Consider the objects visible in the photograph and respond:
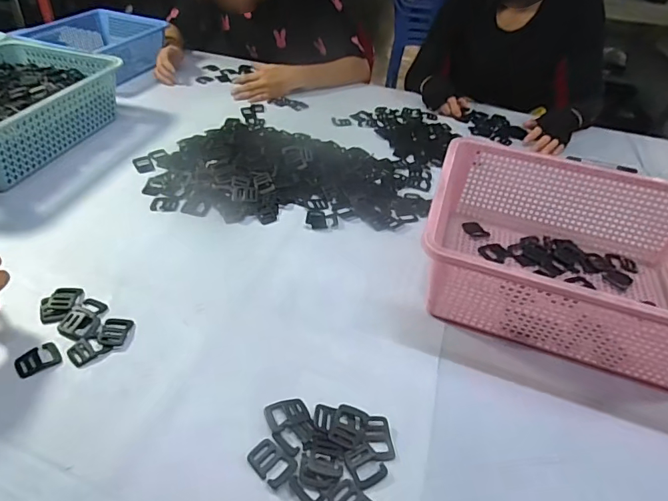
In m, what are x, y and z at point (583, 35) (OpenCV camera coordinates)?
(0.580, -0.503, 1.105)

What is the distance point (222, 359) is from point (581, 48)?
1.124 m

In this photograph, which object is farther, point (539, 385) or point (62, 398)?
point (539, 385)

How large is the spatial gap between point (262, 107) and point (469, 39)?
644 millimetres

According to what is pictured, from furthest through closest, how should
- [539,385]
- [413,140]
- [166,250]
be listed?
1. [413,140]
2. [166,250]
3. [539,385]

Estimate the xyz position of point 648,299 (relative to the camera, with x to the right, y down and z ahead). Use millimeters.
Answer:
(434, 68, 664)

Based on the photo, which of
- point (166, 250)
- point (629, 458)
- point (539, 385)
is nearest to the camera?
point (629, 458)

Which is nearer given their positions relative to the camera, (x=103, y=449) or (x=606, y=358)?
(x=103, y=449)

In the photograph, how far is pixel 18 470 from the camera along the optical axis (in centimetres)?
38.4

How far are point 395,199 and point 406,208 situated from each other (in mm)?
30

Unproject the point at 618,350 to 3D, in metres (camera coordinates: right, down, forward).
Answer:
(0.315, 0.111, 0.530)

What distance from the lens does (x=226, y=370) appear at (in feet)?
1.651

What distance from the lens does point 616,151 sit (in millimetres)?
1031

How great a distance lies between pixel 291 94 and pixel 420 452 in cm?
90.6

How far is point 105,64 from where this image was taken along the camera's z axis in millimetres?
875

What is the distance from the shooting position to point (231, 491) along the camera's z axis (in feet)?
1.323

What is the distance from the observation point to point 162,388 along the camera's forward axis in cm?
47.7

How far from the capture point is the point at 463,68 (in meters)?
1.340

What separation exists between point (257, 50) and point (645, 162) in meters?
0.998

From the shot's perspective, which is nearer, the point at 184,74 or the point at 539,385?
the point at 539,385

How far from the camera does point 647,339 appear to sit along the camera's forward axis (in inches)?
19.78

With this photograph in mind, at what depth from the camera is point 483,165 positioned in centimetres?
72.4

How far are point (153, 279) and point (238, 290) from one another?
0.117 m
